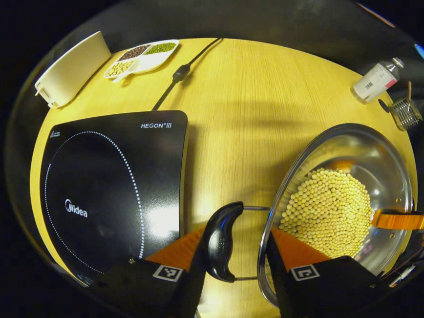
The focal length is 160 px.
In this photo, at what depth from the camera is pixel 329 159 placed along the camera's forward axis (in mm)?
164

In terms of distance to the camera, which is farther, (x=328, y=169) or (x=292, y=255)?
(x=328, y=169)

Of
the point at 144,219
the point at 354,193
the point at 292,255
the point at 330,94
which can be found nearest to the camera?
the point at 292,255

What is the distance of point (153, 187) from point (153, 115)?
0.087 metres

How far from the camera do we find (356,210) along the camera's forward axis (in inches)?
5.84

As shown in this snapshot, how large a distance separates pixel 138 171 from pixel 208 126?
10.8 cm

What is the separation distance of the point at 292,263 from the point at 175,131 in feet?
0.525

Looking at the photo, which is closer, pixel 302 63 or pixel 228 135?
pixel 228 135

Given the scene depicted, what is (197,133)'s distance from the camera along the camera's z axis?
19.7cm

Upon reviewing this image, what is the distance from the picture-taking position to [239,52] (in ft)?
0.820

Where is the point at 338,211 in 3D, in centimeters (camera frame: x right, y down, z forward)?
(17.2, 8.4, 15.3)

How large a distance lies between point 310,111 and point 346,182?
0.456ft

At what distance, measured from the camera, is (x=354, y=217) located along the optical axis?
14.6cm

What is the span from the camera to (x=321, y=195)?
0.532ft

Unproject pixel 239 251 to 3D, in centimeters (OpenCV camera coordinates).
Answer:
(2.8, 12.7, 15.7)

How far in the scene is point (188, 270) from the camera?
2.80 inches

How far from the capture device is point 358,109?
213 mm

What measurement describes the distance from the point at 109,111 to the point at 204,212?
0.243 m

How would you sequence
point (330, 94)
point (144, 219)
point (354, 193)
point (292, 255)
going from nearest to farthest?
1. point (292, 255)
2. point (144, 219)
3. point (354, 193)
4. point (330, 94)

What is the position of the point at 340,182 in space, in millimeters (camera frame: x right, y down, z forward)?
(180, 38, 165)

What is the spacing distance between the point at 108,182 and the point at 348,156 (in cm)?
30.1

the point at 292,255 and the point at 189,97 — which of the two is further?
the point at 189,97

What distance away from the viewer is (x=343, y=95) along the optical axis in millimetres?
220
